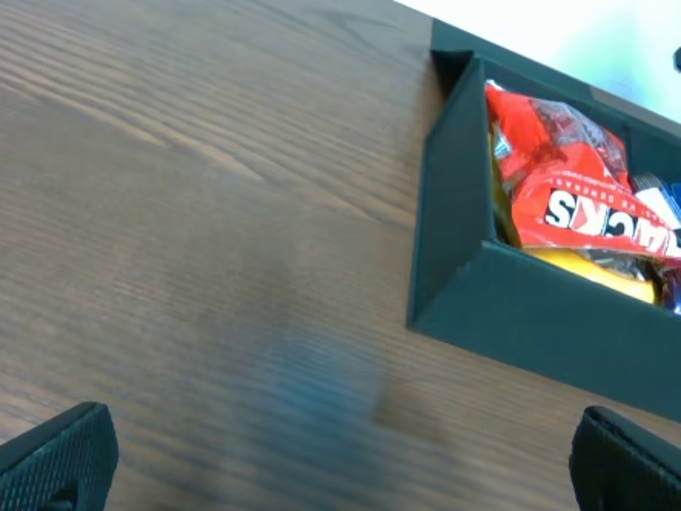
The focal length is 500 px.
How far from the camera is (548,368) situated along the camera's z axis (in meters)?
0.276

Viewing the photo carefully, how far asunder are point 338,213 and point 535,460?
0.568 ft

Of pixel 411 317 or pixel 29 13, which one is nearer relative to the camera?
pixel 411 317

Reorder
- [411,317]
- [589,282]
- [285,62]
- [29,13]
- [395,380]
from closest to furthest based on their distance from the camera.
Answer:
[589,282] → [395,380] → [411,317] → [29,13] → [285,62]

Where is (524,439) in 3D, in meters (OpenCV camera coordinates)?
(0.094, 0.094, 0.253)

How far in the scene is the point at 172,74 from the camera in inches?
13.34

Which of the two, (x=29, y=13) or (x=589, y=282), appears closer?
(x=589, y=282)

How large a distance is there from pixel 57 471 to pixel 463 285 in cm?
19.0

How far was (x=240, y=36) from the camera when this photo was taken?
1.304 ft

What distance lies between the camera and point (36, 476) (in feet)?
0.237

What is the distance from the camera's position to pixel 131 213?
0.847 ft

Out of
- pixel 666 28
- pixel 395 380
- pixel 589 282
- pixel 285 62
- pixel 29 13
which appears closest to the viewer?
pixel 589 282

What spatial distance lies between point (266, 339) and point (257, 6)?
32.6 cm

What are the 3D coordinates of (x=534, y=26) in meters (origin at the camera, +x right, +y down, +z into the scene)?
(0.221, -0.261, 0.566)

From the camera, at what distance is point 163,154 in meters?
0.291

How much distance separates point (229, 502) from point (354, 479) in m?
0.053

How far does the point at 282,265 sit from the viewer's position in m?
0.270

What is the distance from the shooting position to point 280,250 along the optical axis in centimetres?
27.6

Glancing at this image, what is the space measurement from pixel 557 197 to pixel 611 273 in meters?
0.055

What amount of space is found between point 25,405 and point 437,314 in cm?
18.5

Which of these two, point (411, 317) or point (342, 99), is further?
point (342, 99)

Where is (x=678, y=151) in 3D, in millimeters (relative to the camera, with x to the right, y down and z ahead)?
(245, -75, 359)

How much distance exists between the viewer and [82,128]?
0.283 meters
